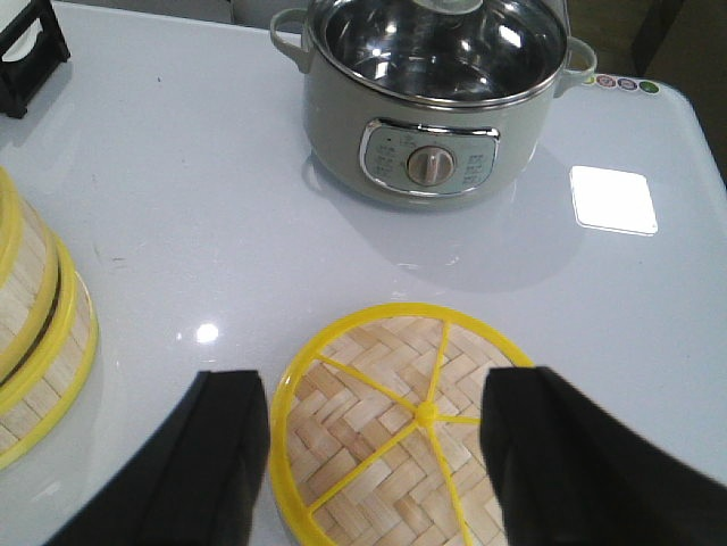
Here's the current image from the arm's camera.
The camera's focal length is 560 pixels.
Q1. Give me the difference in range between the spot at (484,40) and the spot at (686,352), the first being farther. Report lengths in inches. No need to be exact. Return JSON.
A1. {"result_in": 3}

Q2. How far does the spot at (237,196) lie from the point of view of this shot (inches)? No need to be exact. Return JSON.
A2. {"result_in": 22}

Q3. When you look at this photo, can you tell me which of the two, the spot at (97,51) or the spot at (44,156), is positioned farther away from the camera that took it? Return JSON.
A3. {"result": "spot at (97,51)"}

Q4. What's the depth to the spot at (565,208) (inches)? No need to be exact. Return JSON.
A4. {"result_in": 23}

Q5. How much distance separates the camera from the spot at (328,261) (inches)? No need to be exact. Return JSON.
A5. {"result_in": 21}

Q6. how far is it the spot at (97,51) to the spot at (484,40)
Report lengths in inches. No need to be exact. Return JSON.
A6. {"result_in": 18}

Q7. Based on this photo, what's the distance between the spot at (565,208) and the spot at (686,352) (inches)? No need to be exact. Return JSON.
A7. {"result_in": 7}

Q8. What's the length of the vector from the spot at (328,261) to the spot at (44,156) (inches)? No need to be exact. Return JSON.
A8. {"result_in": 12}

